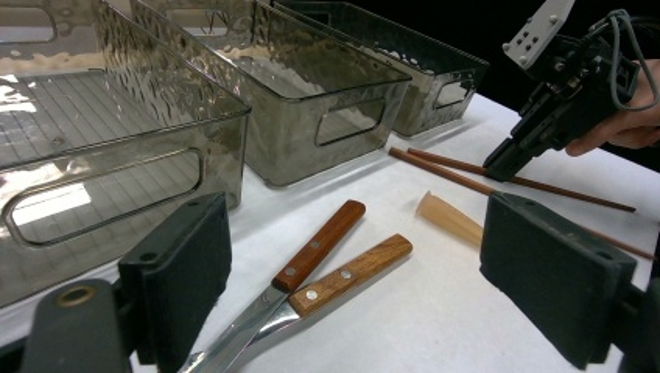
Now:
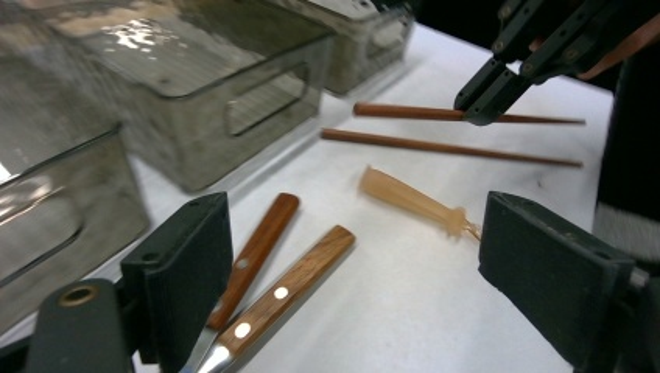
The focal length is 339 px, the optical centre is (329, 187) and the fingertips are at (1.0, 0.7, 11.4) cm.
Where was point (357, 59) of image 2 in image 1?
[424, 108]
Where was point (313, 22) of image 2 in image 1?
[394, 69]
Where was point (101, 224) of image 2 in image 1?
[213, 187]
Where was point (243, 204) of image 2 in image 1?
[314, 204]
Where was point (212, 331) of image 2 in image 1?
[284, 292]
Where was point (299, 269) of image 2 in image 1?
[363, 260]
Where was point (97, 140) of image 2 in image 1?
[232, 116]
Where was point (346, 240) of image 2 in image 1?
[404, 246]
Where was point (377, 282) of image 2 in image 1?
[429, 288]
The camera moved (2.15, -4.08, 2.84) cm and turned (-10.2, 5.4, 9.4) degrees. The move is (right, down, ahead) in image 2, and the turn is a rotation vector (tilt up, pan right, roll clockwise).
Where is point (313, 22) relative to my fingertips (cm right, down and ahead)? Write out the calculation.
Same point in image 1: (394, 69)
Lens distortion: small
With the camera's turn undone = (394, 69) rotated by (10.2, -5.4, -9.4) degrees = (339, -9)
Shift in y = -9 - 22 = -31 px
Pixels from centre = -9 - 187 = -196 px
Depth = (focal length × move down - pixels from centre × move ahead) / shift = (339 × (-4.08) - (-196) × 2.84) / (-31) = (-1383.12 - (-556.64)) / (-31) = -826.48 / (-31) = 26.7 cm
Right of the camera = (x - centre x) × depth / focal length = (313 - 329) × 26.7 / 339 = -1.3 cm
Down from the camera = (y - centre y) × depth / focal length = (22 - 187) × 26.7 / 339 = -13.0 cm
Offset = (right, down, depth) - fingertips = (-1.3, -13.0, 26.7) - (1.0, 0.7, 11.4) = (-2.3, -13.7, 15.3) cm
Between the fingers? no
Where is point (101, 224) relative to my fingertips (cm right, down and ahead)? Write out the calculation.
Same point in image 1: (213, 187)
Lens distortion: small
With the camera's turn undone = (213, 187) rotated by (10.2, -5.4, -9.4) degrees = (171, 148)
Shift in y = 148 - 224 = -76 px
Pixels from centre = 148 - 187 = -39 px
Depth = (focal length × move down - pixels from centre × move ahead) / shift = (339 × (-4.08) - (-39) × 2.84) / (-76) = (-1383.12 - (-110.76)) / (-76) = -1272.36 / (-76) = 16.7 cm
Right of the camera ≈ -11.4 cm
Down from the camera ≈ 1.9 cm
Offset = (right, down, depth) - fingertips = (-11.4, 1.9, 16.7) - (1.0, 0.7, 11.4) = (-12.4, 1.2, 5.3) cm
Between the fingers? no
